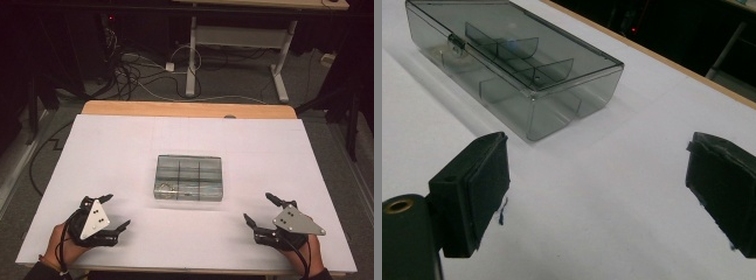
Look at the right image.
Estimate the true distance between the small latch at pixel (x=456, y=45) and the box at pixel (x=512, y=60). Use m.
0.090 metres

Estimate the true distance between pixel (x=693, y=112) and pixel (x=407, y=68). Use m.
0.319 metres

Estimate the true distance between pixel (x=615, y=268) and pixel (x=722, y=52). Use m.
1.616 metres

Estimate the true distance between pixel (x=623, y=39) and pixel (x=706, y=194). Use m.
0.515 metres

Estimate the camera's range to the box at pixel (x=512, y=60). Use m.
0.292 metres

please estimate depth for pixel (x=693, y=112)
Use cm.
31.2 centimetres

